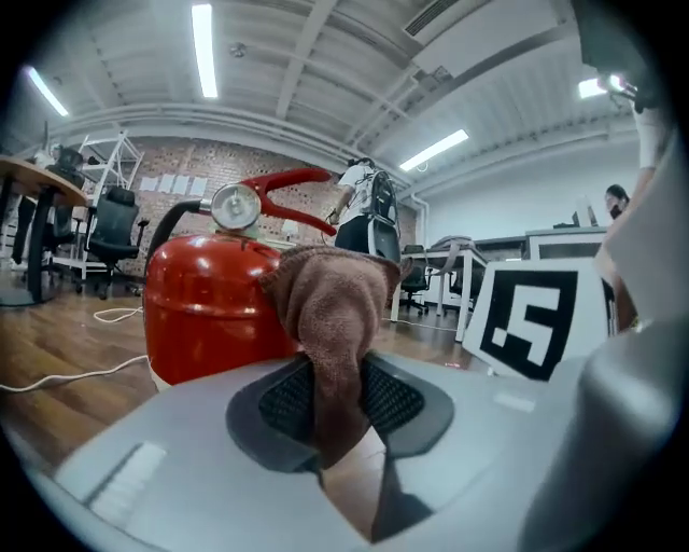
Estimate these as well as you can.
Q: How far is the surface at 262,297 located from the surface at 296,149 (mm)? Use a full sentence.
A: The surface at 262,297 and the surface at 296,149 sit about 2992 mm from each other.
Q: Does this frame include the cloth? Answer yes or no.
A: yes
